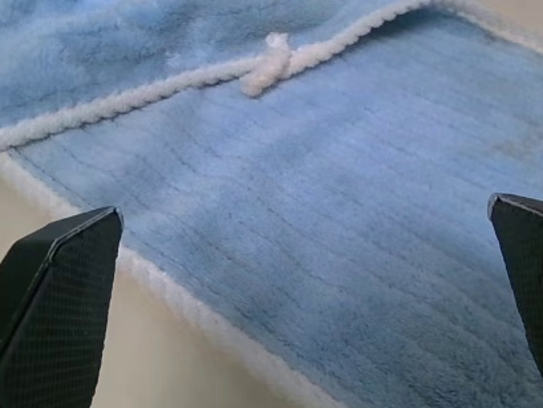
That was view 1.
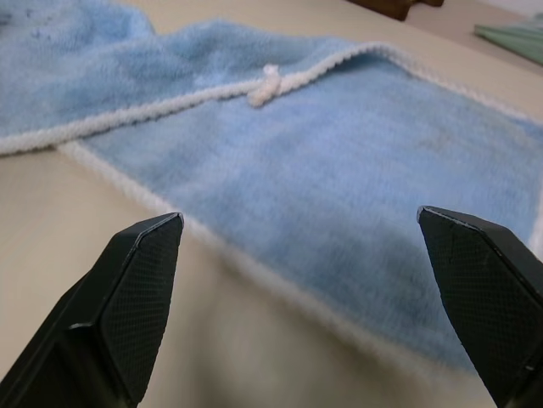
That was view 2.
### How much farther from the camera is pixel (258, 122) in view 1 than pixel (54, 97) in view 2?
5.2 cm

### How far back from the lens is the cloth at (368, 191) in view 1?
18.8 cm

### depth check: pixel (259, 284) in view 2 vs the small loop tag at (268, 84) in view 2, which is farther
the small loop tag at (268, 84) in view 2

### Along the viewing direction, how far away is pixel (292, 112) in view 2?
20.7 cm

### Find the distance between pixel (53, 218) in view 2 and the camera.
13.8 cm

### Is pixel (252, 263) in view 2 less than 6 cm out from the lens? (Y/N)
N

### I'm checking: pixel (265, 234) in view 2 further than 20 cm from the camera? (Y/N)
N

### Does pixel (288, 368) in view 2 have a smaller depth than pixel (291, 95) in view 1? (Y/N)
Y

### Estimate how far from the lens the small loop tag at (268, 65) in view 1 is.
23.6 cm

